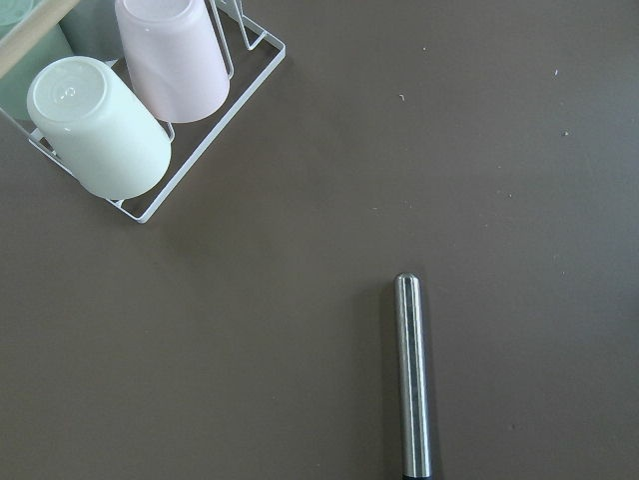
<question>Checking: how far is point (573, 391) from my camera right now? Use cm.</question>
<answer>~43.4 centimeters</answer>
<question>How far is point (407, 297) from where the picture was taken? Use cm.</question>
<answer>~42.1 centimeters</answer>
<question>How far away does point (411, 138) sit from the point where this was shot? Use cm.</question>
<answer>~47.4 centimeters</answer>
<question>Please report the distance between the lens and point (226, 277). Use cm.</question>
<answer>~43.1 centimeters</answer>
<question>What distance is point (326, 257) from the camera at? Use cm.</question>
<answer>~44.2 centimeters</answer>
